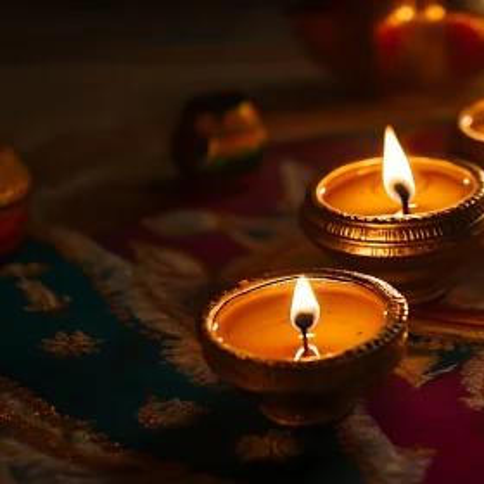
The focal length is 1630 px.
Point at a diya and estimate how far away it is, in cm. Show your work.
Location: (306, 341)
Opposite edges: (203, 350), (407, 332)
Apparent size = sqrt((407 - 203)^2 + (350 - 332)^2) = 205 px
Actual size ≈ 6.5 cm
Depth = focal length * actual size / apparent size = 1630 * 6.5 / 205 = 51.7 cm
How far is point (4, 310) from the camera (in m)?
0.595
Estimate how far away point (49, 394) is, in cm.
54.5
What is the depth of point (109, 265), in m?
0.627
